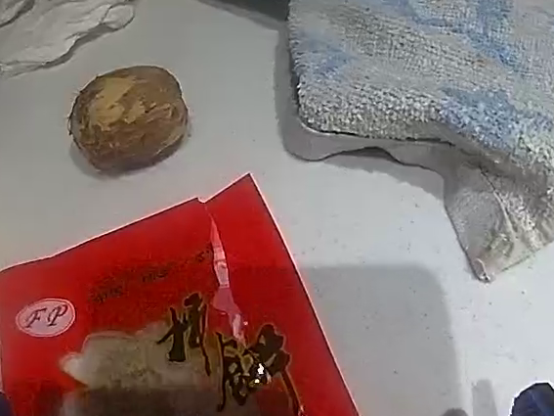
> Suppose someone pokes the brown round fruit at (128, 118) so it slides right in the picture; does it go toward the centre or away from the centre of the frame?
toward the centre
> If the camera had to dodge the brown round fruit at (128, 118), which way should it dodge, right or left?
right
